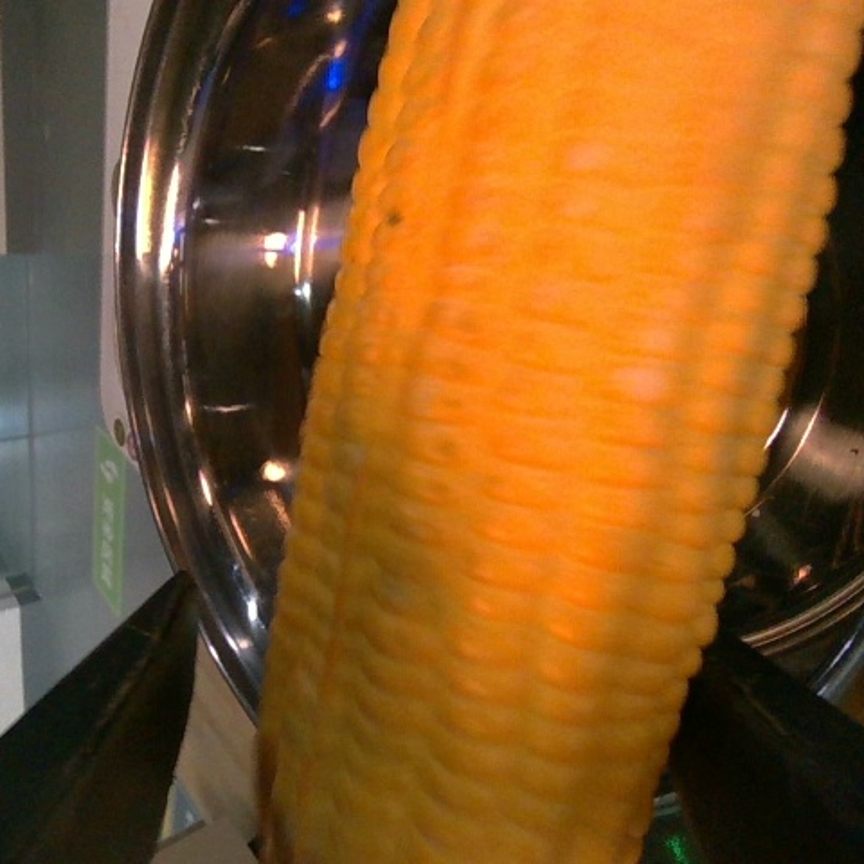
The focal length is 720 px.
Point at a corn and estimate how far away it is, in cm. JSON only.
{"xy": [551, 432], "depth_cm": 6.7}
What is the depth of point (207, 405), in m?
0.244
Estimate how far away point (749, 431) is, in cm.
6.9
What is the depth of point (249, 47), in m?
0.195
